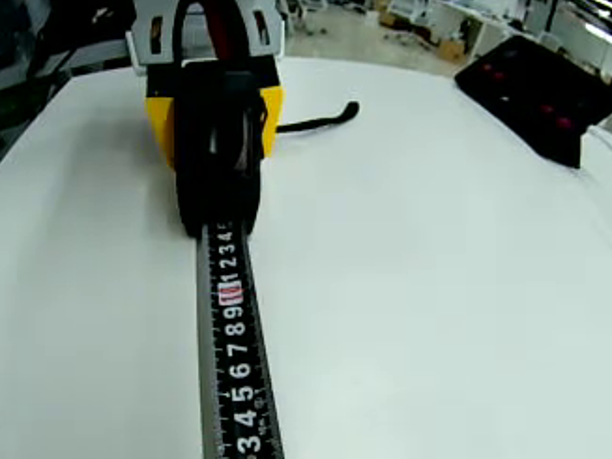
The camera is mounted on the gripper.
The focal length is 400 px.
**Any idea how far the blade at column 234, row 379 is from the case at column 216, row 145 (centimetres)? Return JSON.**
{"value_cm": 11.2}

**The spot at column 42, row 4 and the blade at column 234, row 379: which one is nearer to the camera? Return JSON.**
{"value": "blade at column 234, row 379"}

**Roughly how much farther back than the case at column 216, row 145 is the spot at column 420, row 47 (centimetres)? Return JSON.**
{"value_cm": 376.2}

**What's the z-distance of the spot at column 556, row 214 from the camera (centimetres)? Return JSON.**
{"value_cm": 30.6}

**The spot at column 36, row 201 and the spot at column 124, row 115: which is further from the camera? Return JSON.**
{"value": "spot at column 124, row 115"}

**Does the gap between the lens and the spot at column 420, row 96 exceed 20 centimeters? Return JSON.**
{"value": true}

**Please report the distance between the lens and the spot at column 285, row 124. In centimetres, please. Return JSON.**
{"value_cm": 34.3}

